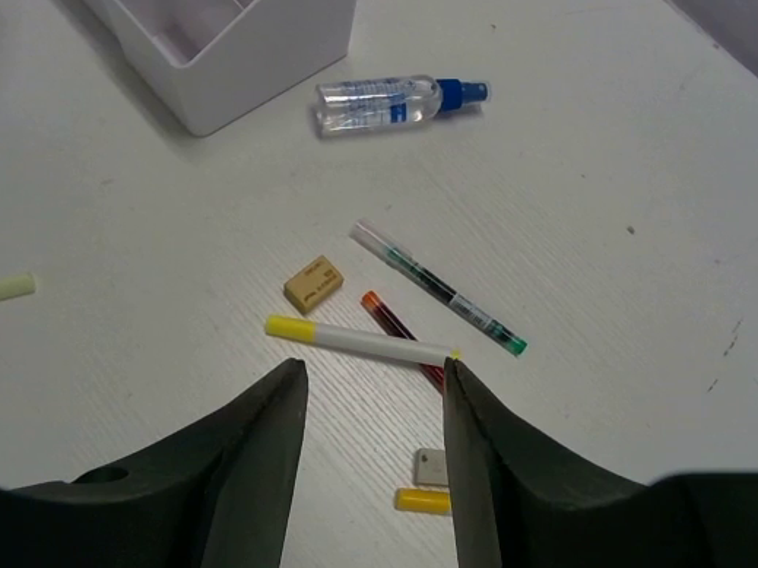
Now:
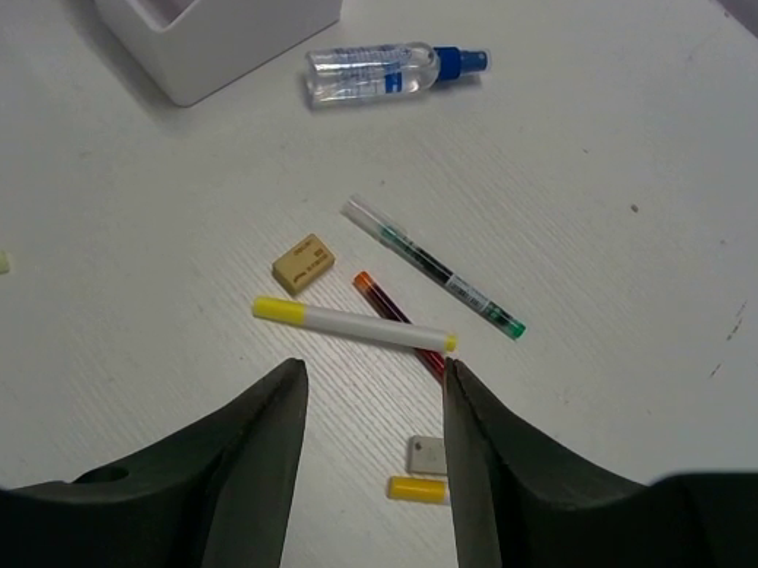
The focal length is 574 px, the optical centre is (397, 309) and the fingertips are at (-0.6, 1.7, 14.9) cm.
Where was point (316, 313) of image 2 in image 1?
[326, 331]
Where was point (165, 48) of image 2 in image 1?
[184, 83]
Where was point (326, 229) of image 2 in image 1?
[335, 251]
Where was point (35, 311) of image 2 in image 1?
[59, 330]
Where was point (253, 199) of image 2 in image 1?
[265, 223]
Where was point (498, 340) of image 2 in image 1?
[501, 357]
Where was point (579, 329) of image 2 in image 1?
[578, 345]
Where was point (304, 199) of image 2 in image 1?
[314, 223]
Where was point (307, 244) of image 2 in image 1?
[317, 265]
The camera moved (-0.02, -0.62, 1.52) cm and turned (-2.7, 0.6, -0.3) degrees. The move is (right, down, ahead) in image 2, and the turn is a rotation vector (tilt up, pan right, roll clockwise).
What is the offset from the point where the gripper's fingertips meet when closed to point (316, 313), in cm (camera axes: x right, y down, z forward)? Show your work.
Same point in image 1: (326, 331)
Lens distortion: small
Corrected for the turn = (326, 331) rotated by (2.7, -0.6, 0.3) degrees = (320, 304)
Disparity in y = 304 - 313 = -9 px, too small to triangulate
Depth ≈ 34.5 cm
Right of the camera = (x - centre x) · depth / focal length = (316 - 397) · 34.5 / 574 = -4.9 cm
Down from the camera = (y - centre y) · depth / focal length = (313 - 309) · 34.5 / 574 = 0.2 cm
From the fingertips = (right, down, depth) - fingertips = (-4.9, 0.2, 34.5) - (-0.6, 1.7, 14.9) = (-4.3, -1.5, 19.6) cm
Between the fingers? no
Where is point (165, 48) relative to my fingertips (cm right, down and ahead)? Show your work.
Same point in image 1: (184, 83)
Lens distortion: small
Corrected for the turn = (184, 83) rotated by (2.7, -0.6, 0.3) degrees = (174, 49)
Disparity in x = 174 - 165 = 9 px, too small to triangulate
Depth ≈ 32.2 cm
Right of the camera ≈ -13.2 cm
Down from the camera ≈ -14.8 cm
From the fingertips = (right, down, depth) - fingertips = (-13.2, -14.8, 32.2) - (-0.6, 1.7, 14.9) = (-12.6, -16.5, 17.3) cm
Between the fingers? no
